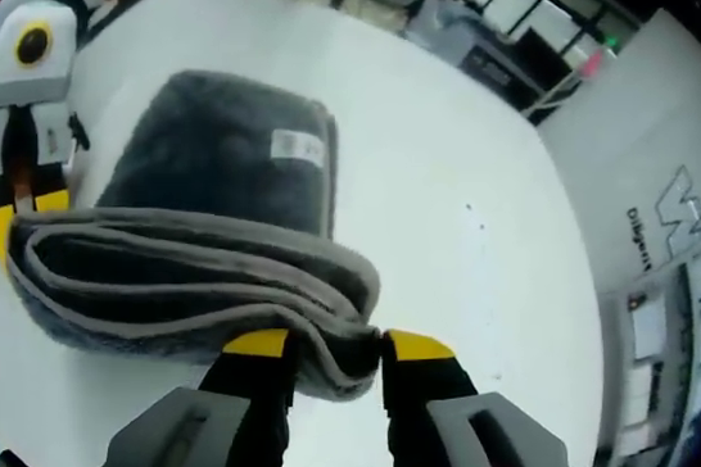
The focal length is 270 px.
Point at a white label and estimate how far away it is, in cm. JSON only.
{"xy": [290, 144], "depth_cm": 23.0}
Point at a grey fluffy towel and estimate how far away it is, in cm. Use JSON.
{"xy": [204, 246], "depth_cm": 11.3}
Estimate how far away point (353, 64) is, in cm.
40.0
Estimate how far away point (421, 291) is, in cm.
24.7
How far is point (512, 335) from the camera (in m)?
0.27
